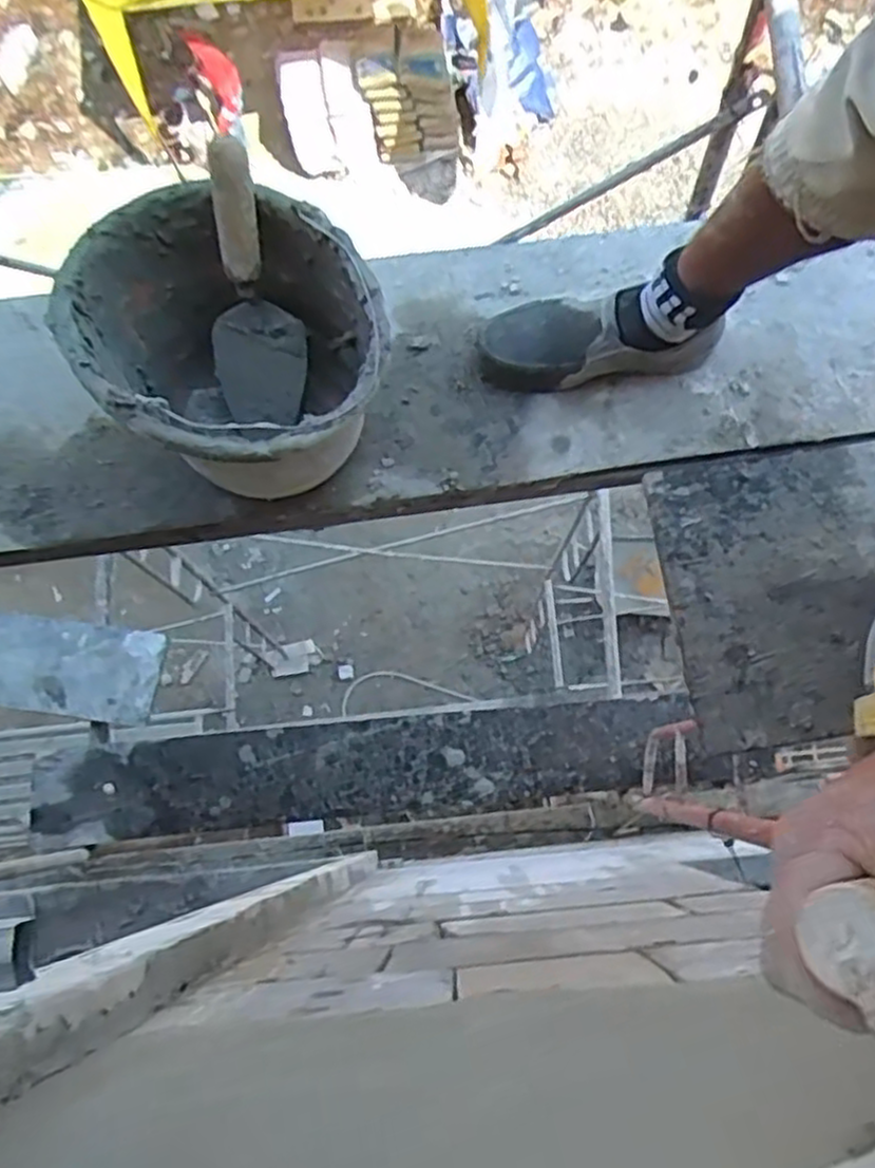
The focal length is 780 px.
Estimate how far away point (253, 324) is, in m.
0.728
